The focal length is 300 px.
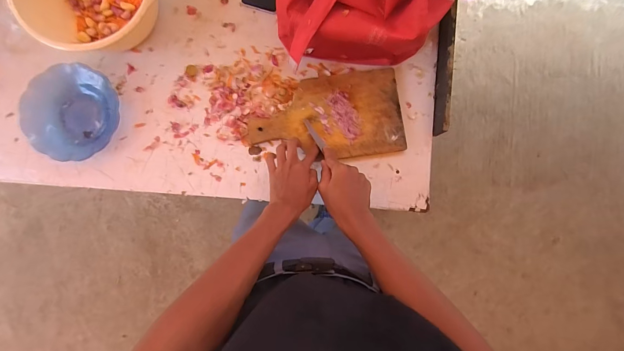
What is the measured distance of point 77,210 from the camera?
1349mm

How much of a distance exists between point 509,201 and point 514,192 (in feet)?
0.158

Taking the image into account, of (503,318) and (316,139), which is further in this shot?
(503,318)

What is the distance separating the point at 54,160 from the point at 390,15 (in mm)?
666

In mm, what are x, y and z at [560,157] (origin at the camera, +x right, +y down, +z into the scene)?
(1131, -81, 1346)

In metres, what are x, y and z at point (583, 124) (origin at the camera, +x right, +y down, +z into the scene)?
(1.211, -0.229, 1.319)

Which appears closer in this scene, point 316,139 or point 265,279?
point 265,279

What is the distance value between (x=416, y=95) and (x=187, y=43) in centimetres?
47.3

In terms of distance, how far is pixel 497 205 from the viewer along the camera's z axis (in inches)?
53.70

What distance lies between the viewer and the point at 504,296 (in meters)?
1.363

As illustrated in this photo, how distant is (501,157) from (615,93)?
575mm

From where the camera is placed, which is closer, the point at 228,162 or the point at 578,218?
the point at 228,162

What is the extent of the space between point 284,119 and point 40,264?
5.033 ft

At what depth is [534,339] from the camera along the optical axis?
1394mm

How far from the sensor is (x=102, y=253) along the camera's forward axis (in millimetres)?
1349

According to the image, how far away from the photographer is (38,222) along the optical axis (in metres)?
1.366

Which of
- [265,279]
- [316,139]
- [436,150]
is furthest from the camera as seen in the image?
[436,150]

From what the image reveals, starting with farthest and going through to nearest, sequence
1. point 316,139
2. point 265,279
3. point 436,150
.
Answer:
point 436,150, point 316,139, point 265,279

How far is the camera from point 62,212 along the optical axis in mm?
1352

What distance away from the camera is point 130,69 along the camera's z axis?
58.9 centimetres

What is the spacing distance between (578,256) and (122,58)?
6.135 ft

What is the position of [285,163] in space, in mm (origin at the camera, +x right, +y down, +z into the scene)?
(-46, -20, 513)

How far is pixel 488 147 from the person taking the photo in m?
1.323
